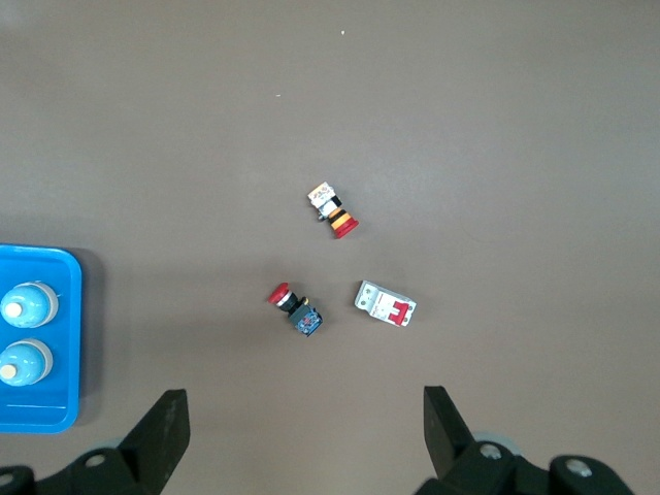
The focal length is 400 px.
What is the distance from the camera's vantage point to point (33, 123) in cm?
55.2

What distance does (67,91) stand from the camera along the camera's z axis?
1.806 ft

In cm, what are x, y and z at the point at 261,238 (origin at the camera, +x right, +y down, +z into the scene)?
(-10.3, -1.5, 58.0)

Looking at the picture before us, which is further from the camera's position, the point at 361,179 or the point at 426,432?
the point at 361,179

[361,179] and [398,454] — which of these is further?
[398,454]

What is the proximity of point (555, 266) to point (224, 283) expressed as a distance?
498mm

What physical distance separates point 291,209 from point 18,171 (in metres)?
0.387

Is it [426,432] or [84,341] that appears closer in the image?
[426,432]

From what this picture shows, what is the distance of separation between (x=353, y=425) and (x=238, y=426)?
17.4cm

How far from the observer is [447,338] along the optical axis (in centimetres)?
60.5

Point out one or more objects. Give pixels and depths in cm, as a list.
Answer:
- bells [27, 306]: 53.1 cm

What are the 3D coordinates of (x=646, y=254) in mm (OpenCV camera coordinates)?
(483, 8, 608)

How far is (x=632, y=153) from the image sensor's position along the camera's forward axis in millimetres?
594

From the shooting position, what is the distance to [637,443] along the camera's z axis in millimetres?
634

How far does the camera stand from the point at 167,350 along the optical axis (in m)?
0.587

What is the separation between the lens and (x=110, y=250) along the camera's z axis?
1.874 feet

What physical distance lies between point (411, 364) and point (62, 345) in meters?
0.517

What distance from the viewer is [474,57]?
572 millimetres
